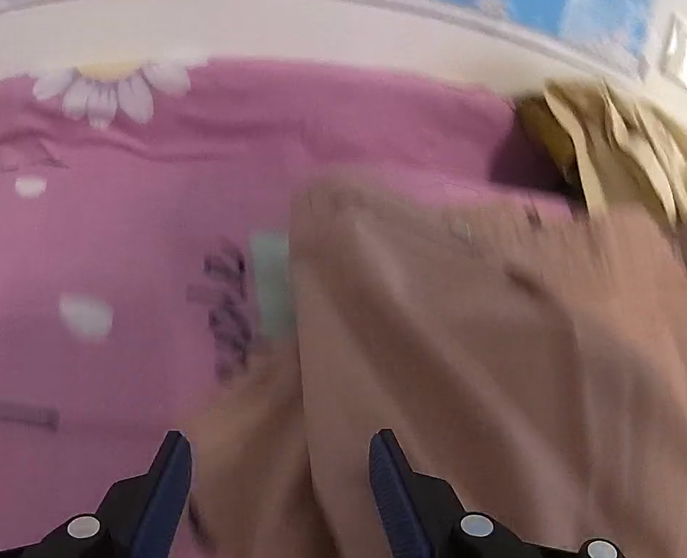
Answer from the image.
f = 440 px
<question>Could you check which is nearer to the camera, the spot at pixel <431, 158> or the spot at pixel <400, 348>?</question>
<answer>the spot at pixel <400, 348></answer>
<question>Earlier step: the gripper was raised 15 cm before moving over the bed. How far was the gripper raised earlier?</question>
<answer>The gripper was raised 15 cm.</answer>
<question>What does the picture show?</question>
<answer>A blurry view past dark gripper fingers shows brownish-tan fabric on a pink sheet with white daisies, with a crumpled beige item at the upper right.</answer>
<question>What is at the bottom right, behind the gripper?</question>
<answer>A brownish-tan piece of fabric</answer>
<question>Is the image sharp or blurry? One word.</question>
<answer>Blurry</answer>
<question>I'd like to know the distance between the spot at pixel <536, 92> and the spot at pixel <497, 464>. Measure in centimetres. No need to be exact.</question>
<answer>approx. 42 centimetres</answer>
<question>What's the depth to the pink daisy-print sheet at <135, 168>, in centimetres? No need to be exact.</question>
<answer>approx. 32 centimetres</answer>
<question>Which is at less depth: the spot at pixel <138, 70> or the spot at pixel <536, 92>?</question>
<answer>the spot at pixel <138, 70></answer>
